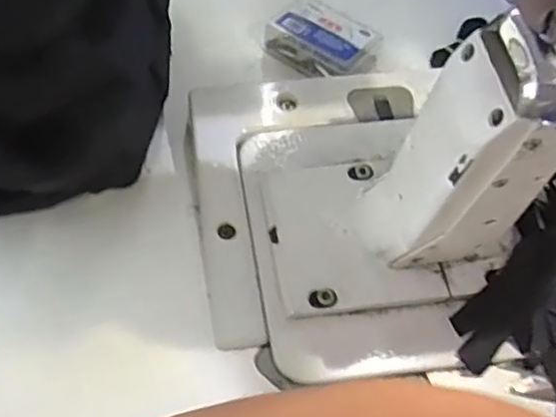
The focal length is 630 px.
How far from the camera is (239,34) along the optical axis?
55.7 cm

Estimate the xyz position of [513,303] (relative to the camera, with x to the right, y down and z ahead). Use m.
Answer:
(0.140, 0.057, 0.399)

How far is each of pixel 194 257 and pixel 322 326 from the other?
9.5cm

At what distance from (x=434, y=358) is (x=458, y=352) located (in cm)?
1.4

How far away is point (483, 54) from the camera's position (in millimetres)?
299

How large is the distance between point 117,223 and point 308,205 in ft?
0.433

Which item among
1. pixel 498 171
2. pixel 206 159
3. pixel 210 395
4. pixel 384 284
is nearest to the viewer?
pixel 498 171

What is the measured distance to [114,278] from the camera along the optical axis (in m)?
0.405

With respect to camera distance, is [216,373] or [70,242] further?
[70,242]

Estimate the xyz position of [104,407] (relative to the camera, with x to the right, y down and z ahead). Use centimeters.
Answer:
(-9.6, 11.0, 34.8)

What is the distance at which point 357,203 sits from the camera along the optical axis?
1.395 ft

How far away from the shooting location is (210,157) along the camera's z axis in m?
0.446

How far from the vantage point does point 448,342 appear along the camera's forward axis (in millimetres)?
391

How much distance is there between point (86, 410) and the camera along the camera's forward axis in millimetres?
345

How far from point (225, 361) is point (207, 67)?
26.3 cm

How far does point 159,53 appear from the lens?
443 millimetres

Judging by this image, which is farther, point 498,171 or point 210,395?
point 210,395

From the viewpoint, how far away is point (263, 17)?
568 millimetres

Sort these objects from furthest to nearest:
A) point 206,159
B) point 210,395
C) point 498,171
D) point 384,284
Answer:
point 206,159, point 384,284, point 210,395, point 498,171

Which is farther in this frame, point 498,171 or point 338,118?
point 338,118

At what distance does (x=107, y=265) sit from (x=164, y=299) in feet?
0.151

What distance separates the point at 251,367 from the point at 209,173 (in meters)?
0.138

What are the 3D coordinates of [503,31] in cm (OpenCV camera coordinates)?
(9.8, -7.8, 28.7)
